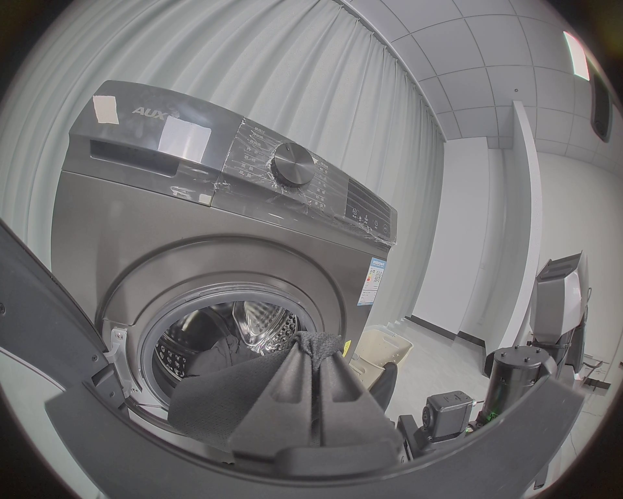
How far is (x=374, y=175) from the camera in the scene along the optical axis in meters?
1.09

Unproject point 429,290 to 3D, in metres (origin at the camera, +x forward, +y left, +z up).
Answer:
(1.964, -1.603, -0.561)

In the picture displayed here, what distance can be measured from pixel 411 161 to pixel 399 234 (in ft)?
2.48

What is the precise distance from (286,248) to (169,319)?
0.617ft

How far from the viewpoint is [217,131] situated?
155mm

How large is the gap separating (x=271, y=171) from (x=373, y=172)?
1.11 metres

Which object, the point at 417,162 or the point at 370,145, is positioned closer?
the point at 370,145

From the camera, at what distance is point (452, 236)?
1.87 metres

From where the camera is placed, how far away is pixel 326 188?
0.823 ft

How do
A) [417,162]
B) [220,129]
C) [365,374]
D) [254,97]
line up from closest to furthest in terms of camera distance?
1. [220,129]
2. [365,374]
3. [254,97]
4. [417,162]

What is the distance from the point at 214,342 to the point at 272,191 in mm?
554

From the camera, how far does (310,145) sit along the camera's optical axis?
81.6 centimetres

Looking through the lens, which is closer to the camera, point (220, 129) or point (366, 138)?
point (220, 129)

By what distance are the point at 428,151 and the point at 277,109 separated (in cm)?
201.3

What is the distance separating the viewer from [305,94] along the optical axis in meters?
0.73

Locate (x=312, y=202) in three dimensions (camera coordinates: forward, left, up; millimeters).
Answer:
(235, -2, 66)

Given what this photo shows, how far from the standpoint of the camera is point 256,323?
564mm

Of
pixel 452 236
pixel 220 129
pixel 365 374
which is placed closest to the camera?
pixel 220 129

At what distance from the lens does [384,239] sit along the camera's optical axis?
348 millimetres

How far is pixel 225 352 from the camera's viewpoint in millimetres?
403

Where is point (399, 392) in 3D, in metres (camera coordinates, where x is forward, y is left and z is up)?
(0.748, -0.528, -0.862)

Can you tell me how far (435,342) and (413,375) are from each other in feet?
2.85

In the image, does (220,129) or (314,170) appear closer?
(220,129)
